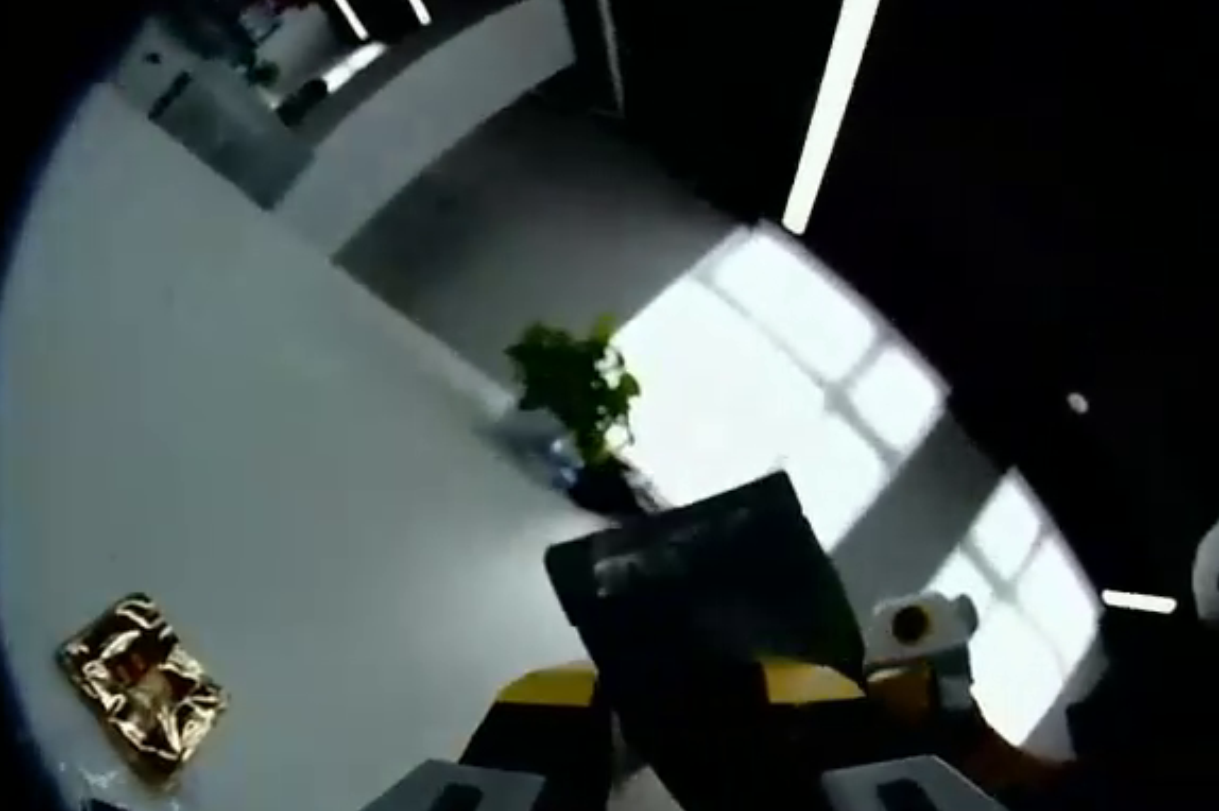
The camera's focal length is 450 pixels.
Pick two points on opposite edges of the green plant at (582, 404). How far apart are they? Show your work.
Physical size ~ 35.1 cm
Edge pixels: (552, 327), (605, 459)
Size in the image = sqrt((605 - 552)**2 + (459 - 327)**2) = 142 px
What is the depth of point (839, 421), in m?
2.412
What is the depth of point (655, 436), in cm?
238.3
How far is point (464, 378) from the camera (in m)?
1.161
